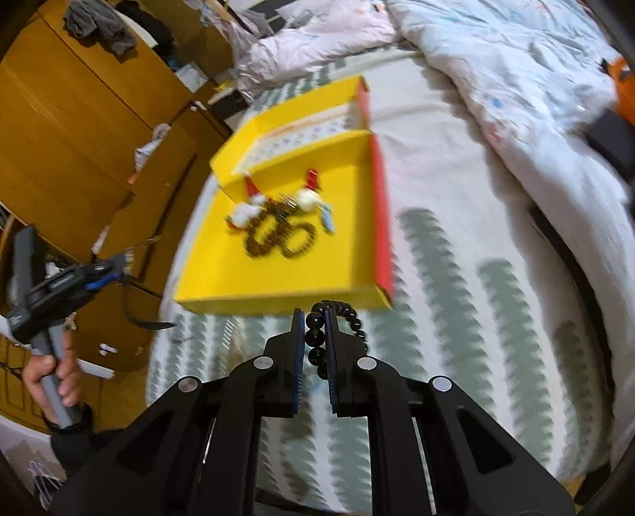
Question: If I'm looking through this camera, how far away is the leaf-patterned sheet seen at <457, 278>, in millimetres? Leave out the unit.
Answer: 228

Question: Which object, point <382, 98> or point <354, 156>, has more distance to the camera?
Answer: point <382, 98>

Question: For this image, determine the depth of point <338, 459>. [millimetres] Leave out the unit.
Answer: 197

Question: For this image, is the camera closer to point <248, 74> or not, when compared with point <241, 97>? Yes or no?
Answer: yes

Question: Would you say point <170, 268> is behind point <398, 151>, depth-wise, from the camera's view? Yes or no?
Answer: yes

